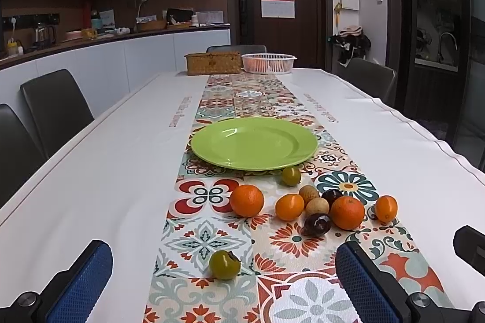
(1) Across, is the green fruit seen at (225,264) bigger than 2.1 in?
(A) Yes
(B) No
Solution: B
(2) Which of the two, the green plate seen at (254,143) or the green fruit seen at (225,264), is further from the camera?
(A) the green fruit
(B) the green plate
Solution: B
